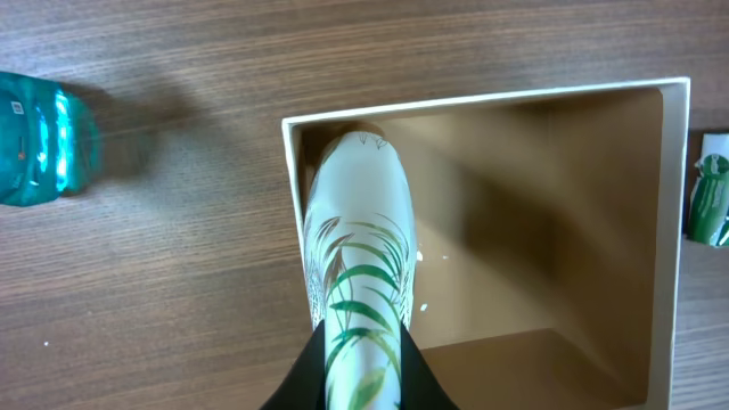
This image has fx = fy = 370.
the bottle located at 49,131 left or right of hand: left
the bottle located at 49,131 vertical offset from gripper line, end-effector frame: 0.017 m up
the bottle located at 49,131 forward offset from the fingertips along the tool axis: 0.139 m
